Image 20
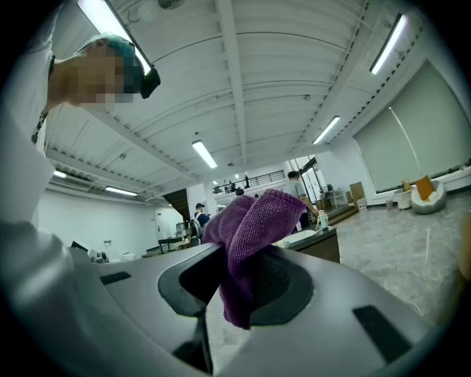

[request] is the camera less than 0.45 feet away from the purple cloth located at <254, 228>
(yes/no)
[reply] yes
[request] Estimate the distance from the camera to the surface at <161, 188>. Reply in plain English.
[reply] I'd estimate 13.4 feet.
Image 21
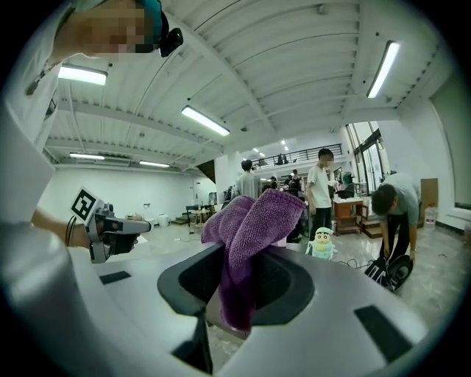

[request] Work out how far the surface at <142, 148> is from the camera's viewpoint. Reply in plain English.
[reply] About 9.4 feet from the camera.
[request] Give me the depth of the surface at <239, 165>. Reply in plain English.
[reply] It's roughly 12.4 feet from the lens.
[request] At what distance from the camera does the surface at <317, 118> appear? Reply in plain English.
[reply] Maybe 7.3 feet.
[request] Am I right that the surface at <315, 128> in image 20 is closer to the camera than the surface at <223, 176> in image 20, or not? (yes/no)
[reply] yes
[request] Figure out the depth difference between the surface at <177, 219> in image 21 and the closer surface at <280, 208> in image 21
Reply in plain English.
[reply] The gap is 16.1 feet.
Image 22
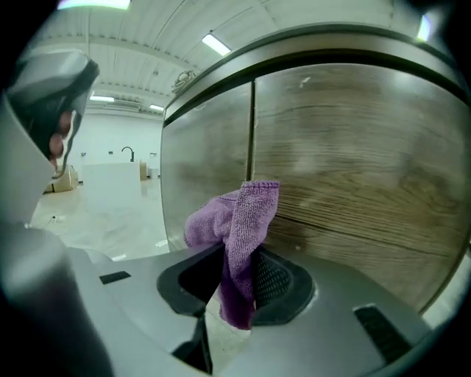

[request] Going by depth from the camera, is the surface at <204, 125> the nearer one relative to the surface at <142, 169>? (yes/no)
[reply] yes
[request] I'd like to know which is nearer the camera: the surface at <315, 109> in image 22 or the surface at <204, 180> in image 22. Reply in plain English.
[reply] The surface at <315, 109> in image 22 is closer to the camera.
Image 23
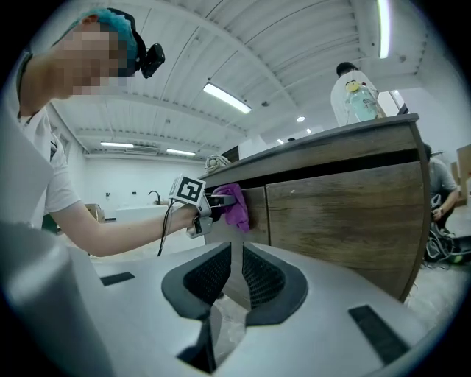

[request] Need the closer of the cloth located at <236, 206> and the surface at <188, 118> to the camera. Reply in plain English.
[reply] The cloth located at <236, 206>.
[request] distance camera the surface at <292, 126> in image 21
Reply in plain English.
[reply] 8.5 feet from the camera.
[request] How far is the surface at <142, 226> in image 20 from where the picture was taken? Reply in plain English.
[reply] Around 12.3 feet.
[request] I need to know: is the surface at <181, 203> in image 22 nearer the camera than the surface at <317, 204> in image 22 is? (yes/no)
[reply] no
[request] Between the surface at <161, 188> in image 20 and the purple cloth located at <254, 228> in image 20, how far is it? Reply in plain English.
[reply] Roughly 16.7 feet.
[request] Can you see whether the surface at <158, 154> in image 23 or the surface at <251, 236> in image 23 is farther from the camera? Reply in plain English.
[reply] the surface at <158, 154> in image 23
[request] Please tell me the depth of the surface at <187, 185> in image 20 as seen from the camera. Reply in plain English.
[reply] Its depth is about 13.7 feet.
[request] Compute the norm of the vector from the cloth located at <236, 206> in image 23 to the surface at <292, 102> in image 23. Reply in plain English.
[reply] Around 10.1 feet, point to point.
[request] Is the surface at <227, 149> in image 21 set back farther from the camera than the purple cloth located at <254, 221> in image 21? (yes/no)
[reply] yes
